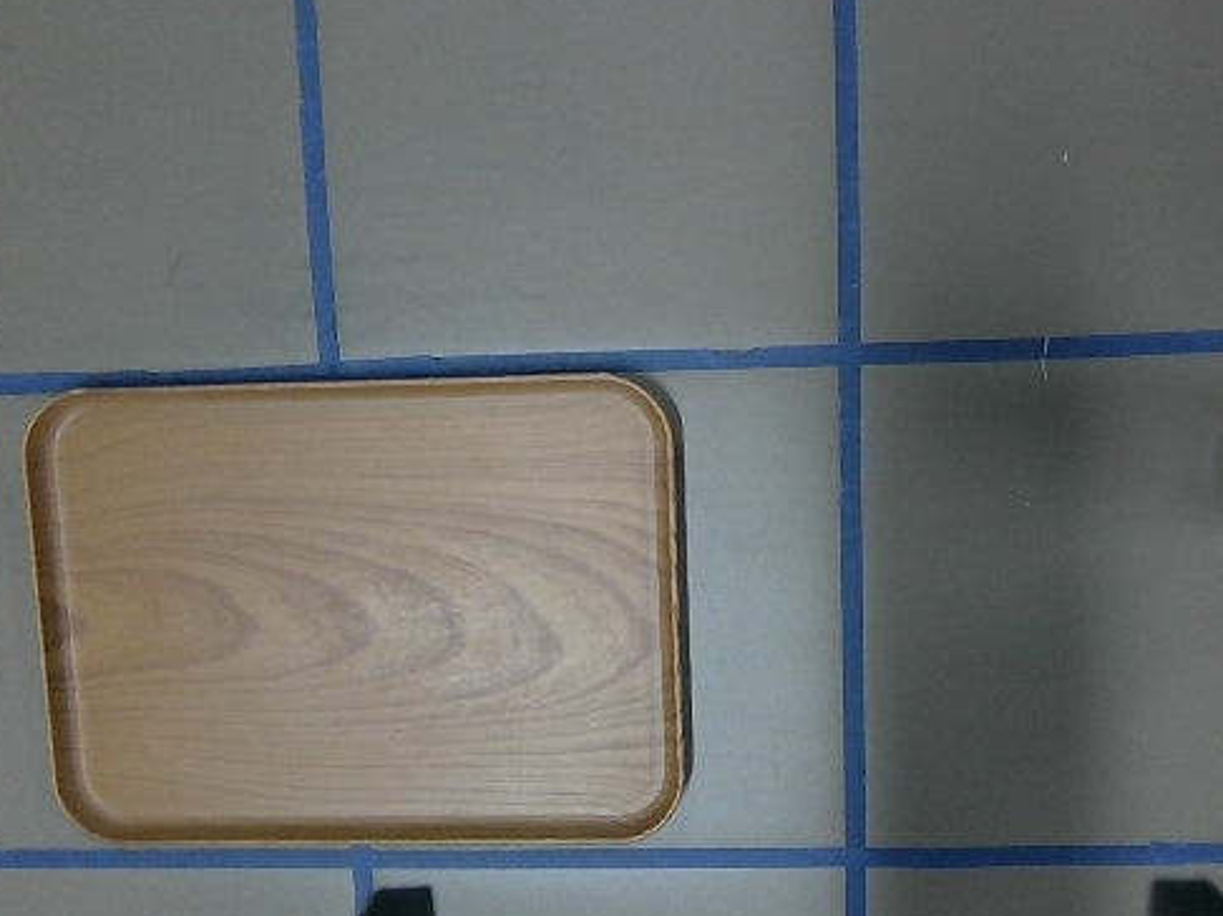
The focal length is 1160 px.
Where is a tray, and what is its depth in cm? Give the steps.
Pixel: (348, 612)
Opposite edges: (44, 624), (680, 605)
Size in the image = √((680 - 44)² + (624 - 605)²) = 636 px
Actual size ≈ 31.0 cm
Depth = focal length × actual size / size in the image = 1160 × 31.0 / 636 = 56.5 cm
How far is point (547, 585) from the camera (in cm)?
54.9
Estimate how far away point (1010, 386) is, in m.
0.527
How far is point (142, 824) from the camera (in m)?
0.576
